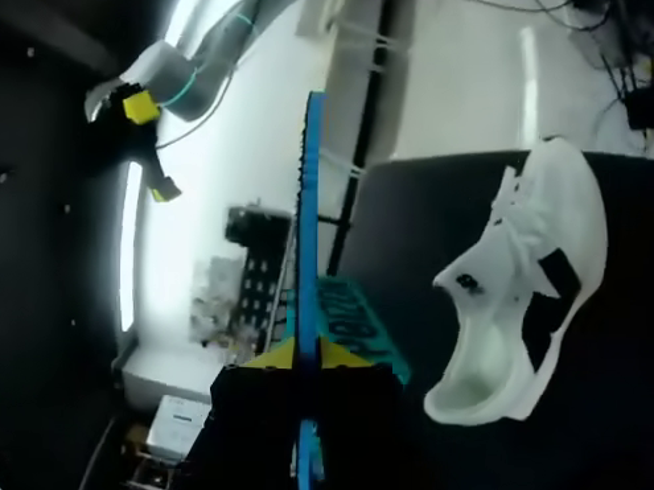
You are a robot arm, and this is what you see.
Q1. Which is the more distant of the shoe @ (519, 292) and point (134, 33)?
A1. point (134, 33)

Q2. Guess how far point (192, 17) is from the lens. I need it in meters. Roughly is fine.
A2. 2.26 meters

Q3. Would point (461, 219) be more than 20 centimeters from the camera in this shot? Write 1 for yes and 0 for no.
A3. 1

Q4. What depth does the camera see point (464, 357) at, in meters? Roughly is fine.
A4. 0.24 meters

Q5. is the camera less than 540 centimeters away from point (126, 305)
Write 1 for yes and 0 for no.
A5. 1

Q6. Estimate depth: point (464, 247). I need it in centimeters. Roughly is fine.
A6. 38 centimeters

